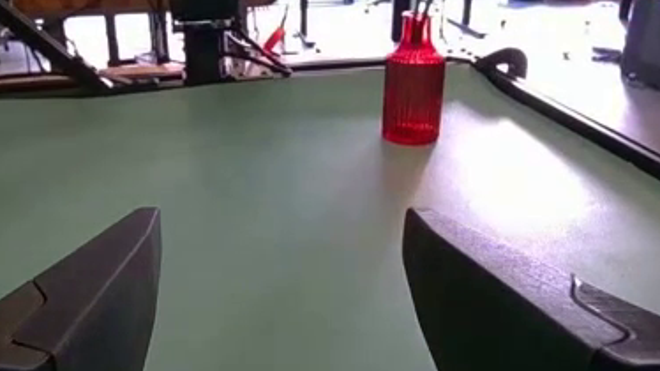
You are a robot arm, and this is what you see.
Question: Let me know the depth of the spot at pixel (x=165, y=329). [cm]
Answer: It's about 34.1 centimeters away.

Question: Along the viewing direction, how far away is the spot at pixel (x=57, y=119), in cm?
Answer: 64.7 centimeters from the camera.

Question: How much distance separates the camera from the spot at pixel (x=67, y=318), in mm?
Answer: It's about 62 millimeters away.

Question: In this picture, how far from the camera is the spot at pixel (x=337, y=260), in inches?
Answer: 16.3 inches from the camera.

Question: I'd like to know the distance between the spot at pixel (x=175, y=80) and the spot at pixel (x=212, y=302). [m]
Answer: Somewhere around 0.488 meters.

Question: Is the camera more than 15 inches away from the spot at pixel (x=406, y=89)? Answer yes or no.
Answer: Yes.

